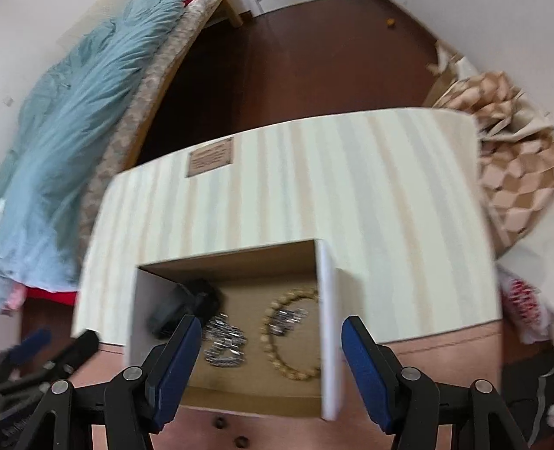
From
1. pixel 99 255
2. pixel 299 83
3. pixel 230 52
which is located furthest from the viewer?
pixel 230 52

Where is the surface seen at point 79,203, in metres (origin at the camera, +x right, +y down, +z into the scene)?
(-0.405, -0.056, 0.440)

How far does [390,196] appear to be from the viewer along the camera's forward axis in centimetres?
24.7

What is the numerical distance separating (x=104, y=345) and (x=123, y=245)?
15.3 cm

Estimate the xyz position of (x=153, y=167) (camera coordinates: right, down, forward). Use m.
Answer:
(-0.202, -0.099, 0.404)

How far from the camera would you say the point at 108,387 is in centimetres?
5.9

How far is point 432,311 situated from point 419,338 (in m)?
0.026

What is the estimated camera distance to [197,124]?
3.919 feet

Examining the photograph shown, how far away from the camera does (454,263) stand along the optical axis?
0.653 feet

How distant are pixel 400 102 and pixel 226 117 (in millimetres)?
748

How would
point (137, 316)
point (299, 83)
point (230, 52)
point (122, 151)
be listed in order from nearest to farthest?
point (137, 316)
point (122, 151)
point (299, 83)
point (230, 52)

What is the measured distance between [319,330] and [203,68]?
1779 mm

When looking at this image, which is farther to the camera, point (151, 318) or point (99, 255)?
point (99, 255)

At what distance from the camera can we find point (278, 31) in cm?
142.3

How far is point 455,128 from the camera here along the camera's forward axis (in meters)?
0.264

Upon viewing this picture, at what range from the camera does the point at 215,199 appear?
321mm

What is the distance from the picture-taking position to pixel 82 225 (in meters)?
0.445

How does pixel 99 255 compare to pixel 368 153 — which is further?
pixel 99 255

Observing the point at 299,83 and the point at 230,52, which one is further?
the point at 230,52

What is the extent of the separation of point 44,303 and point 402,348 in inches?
73.35

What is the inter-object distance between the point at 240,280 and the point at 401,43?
4.642 ft

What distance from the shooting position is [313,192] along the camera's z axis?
0.913 ft

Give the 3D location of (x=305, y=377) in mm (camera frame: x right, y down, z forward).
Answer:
(25, 128, 198)
